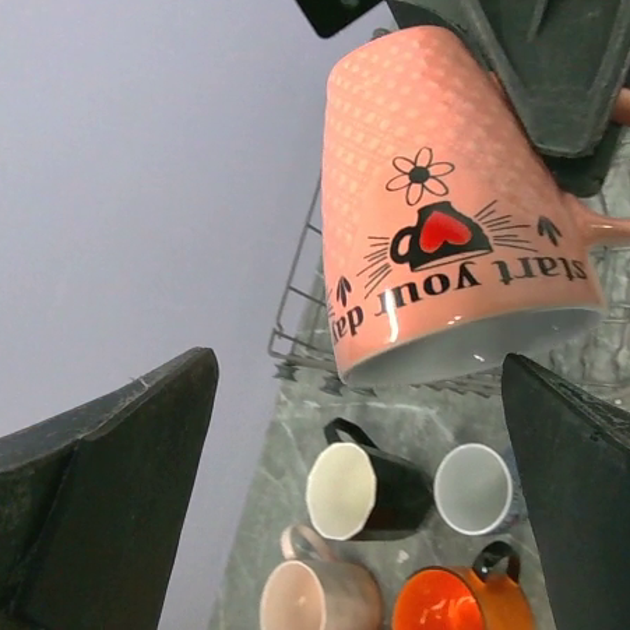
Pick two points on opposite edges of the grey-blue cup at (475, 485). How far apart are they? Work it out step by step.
Actual size ~ 6.8 cm
Opposite edges: (467, 445), (486, 534)
Apparent size = sqrt((486 - 467)**2 + (534 - 445)**2) = 91 px
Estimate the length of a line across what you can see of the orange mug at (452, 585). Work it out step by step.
Actual size ~ 9.5 cm
Opposite edges: (404, 585), (518, 585)
Apparent size = 518 - 404 = 114 px
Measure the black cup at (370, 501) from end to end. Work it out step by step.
Actual size ~ 11.1 cm
Opposite edges: (316, 463), (414, 532)
Apparent size = sqrt((414 - 316)**2 + (532 - 463)**2) = 120 px
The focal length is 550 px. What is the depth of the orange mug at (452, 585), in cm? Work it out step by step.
Distance from the camera = focal length * actual size / apparent size = 550 * 9.5 / 114 = 45.8 cm
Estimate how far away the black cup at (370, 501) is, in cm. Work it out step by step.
Distance from the camera = focal length * actual size / apparent size = 550 * 11.1 / 120 = 50.9 cm
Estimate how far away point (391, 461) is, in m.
0.504
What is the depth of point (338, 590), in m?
0.502
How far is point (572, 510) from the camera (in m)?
0.110
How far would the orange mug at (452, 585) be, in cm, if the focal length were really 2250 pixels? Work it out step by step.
Distance from the camera = focal length * actual size / apparent size = 2250 * 9.5 / 114 = 187.5 cm
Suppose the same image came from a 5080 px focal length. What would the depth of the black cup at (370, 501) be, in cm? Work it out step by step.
Distance from the camera = focal length * actual size / apparent size = 5080 * 11.1 / 120 = 469.9 cm
